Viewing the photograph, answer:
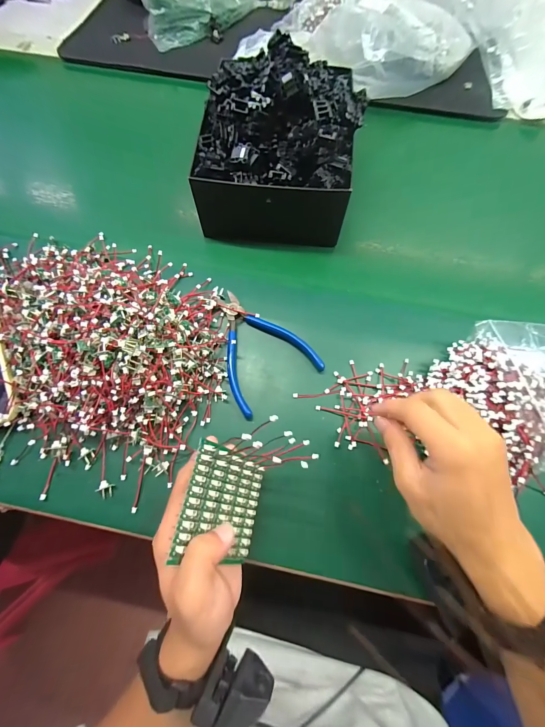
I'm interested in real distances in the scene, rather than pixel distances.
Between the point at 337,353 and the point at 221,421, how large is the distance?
15.6 centimetres

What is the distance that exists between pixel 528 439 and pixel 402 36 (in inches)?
23.25

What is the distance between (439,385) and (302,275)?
8.33 inches

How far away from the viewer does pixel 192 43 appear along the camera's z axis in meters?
0.592

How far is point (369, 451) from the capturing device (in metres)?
0.312

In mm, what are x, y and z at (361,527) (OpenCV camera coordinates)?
(91, 167, 314)

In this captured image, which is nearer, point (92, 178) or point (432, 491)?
point (432, 491)

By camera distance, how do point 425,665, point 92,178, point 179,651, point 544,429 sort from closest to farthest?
1. point 179,651
2. point 544,429
3. point 425,665
4. point 92,178

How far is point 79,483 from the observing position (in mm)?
304

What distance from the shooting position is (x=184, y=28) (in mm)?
577

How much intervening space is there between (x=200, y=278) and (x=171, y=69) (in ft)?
1.635

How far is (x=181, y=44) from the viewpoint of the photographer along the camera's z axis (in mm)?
588

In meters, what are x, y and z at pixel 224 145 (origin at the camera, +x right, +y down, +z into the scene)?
(-0.055, -0.248, 0.350)

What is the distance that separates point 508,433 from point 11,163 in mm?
1297

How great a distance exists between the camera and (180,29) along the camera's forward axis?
1.895ft

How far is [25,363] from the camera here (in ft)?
1.046

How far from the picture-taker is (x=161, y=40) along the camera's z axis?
1.918 ft

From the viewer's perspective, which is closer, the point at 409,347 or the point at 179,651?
the point at 179,651

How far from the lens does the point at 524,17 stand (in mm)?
524

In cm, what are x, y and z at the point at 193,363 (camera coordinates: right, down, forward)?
(-8.3, 0.0, 32.2)

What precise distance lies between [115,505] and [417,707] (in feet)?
1.333

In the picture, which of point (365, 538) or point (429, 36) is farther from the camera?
point (429, 36)

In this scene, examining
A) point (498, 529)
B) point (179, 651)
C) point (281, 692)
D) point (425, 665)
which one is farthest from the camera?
point (425, 665)
